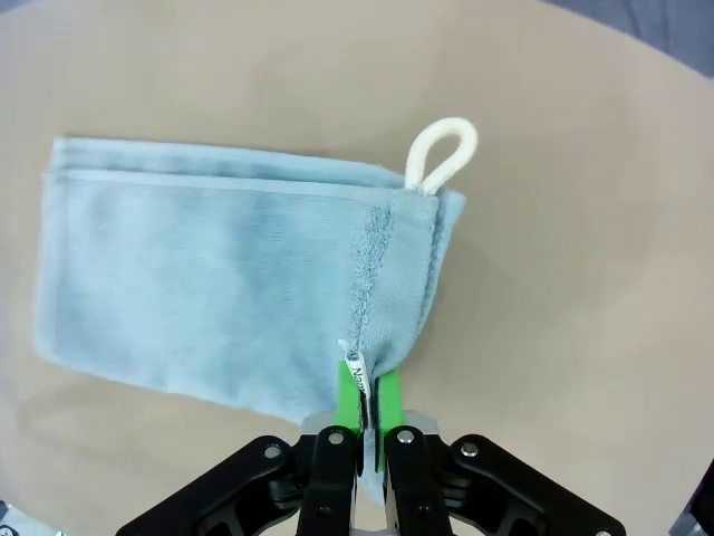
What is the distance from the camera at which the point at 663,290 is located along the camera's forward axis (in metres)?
0.260

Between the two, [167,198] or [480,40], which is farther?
[167,198]

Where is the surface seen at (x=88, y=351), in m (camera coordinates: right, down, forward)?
(-0.221, 0.063, 0.277)

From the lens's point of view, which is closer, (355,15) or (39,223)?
(355,15)

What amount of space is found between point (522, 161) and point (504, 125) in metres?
0.026

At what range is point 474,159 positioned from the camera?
23.9 centimetres

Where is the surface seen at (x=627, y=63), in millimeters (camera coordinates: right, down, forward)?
(196, -154, 218)

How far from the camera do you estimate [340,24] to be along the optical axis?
219 millimetres

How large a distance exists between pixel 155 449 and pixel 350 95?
0.321 metres

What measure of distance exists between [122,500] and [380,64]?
0.455 metres

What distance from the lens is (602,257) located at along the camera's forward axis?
254 mm

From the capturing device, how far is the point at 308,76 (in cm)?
22.7

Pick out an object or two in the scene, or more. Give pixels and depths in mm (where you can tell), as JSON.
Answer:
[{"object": "small white tag", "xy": [357, 374]}, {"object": "towel", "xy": [213, 280], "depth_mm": 259}]

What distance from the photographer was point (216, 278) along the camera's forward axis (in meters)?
0.258

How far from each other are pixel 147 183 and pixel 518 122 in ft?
0.814

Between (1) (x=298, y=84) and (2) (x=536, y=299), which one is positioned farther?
(2) (x=536, y=299)

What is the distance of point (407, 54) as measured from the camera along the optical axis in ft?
0.733

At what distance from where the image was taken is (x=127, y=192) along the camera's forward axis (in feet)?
0.805
